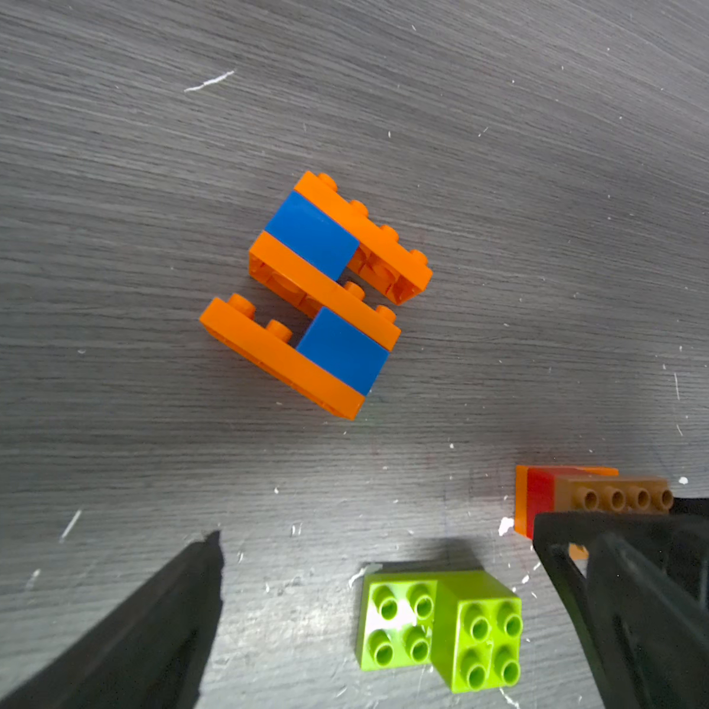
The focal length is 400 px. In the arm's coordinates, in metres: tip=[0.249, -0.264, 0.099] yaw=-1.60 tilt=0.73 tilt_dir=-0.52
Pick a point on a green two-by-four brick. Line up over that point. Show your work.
Green two-by-four brick: at (445, 618)
Going straight down, the gripper lands at: (318, 498)
Offset right in the picture ≈ 0.050 m
Offset up in the picture ≈ -0.047 m
Picture right, in the arm's axes = (cos(yaw), sin(yaw)) = (cos(-1.60), sin(-1.60)) = (-0.029, -1.000)
Picture up, in the arm's axes = (-sin(yaw), cos(yaw)) = (1.000, -0.029)
Move = offset right × picture right + offset up × picture up = 0.050 × (-0.029, -1.000) + (-0.047) × (1.000, -0.029) = (-0.048, -0.049) m
New position = tip + move = (0.249, -0.264) + (-0.048, -0.049) = (0.201, -0.313) m
Distance to move = √((-0.048)² + (-0.049)²) = 0.069 m
Lined up to begin with (within 0.02 m)? 0.069 ≥ 0.02, so no
